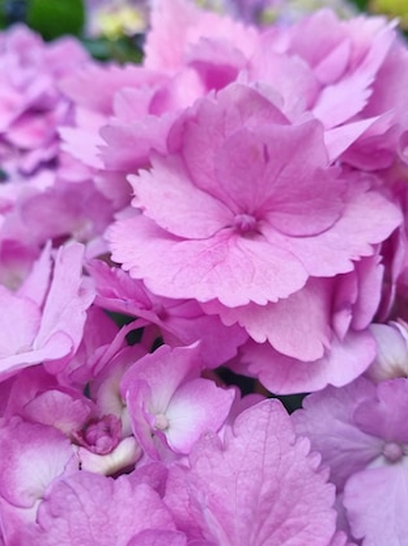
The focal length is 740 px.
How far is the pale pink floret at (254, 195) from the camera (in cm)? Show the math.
Opposite edges: (317, 119), (156, 293)
Real span ≈ 4.4 cm
Span in the image = √((317 - 156)² + (293 - 119)²) = 237 px
Depth = focal length × real span / span in the image = 740 × 4.4 / 237 = 13.7 cm
